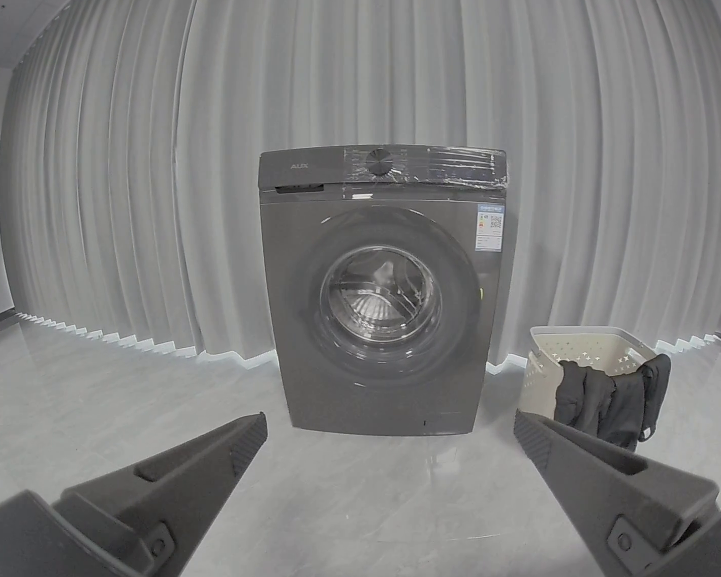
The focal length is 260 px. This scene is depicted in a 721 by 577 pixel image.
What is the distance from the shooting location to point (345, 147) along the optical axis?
0.562 meters

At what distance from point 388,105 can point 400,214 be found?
0.692 metres

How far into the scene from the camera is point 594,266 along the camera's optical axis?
0.900 meters

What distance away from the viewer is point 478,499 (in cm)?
53.8

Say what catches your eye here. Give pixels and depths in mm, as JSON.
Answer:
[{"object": "washing machine", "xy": [382, 287], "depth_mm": 718}, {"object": "clothes", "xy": [612, 397], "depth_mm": 454}, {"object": "basket", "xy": [588, 345], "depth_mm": 694}]

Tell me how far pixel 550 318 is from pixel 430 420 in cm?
73.0

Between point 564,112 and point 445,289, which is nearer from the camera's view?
point 445,289

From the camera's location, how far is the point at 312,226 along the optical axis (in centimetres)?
62.1

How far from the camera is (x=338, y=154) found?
0.564 metres

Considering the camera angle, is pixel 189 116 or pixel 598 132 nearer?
pixel 598 132

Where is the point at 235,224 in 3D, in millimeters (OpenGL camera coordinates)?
(-534, 269, -1060)

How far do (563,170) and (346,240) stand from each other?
3.079 feet

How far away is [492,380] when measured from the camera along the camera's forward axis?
1.033 meters

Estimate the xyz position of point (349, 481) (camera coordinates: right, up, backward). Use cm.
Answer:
(-4.0, -53.8, -64.4)

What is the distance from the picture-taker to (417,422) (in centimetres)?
75.3

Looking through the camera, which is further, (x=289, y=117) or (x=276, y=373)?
(x=276, y=373)

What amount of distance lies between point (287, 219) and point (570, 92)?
1.184 m

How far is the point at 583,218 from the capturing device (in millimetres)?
891
